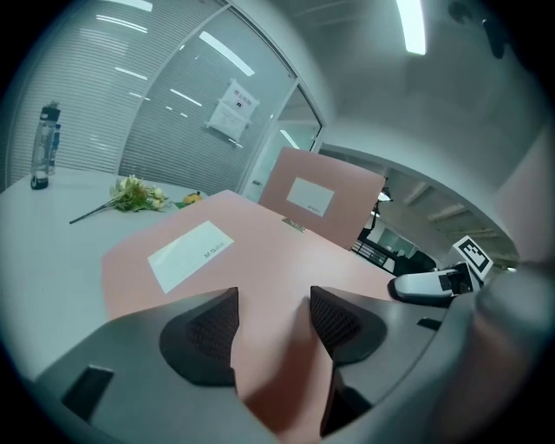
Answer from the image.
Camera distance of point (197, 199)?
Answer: 471 millimetres.
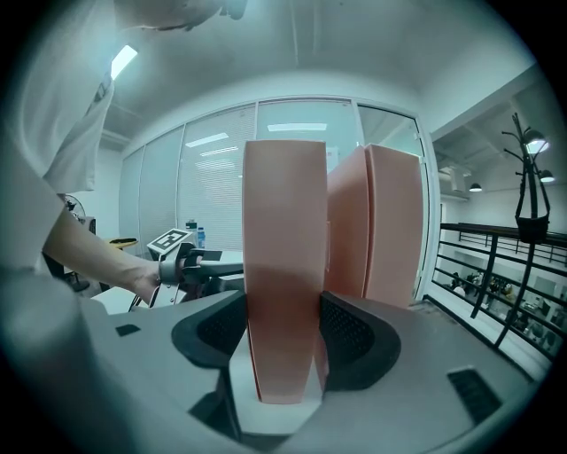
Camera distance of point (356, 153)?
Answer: 101 millimetres.
